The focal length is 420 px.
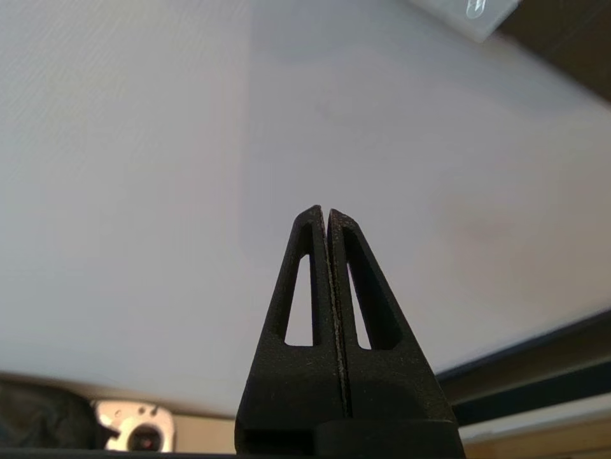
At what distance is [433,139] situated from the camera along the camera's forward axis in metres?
0.20

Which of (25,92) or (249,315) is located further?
(249,315)

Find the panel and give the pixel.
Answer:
(466,16)

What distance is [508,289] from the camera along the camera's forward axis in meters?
0.33

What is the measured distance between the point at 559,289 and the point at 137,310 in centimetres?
34.7

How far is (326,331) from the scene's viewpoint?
8.6 cm

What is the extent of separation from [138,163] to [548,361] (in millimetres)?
576

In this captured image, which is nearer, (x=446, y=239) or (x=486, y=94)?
(x=486, y=94)

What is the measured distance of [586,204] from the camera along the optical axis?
25.0 cm

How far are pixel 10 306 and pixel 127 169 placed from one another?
0.674ft

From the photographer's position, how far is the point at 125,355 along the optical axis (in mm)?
429

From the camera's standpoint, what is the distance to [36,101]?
0.594 ft

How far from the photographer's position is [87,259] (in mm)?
280

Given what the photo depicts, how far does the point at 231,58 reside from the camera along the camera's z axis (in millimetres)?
169

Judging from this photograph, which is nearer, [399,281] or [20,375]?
[399,281]

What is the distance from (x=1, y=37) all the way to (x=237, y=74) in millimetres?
92

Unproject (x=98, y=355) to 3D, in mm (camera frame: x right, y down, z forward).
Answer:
(-219, 133, 427)

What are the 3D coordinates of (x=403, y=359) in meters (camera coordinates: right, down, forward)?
(0.019, 0.025, 0.080)
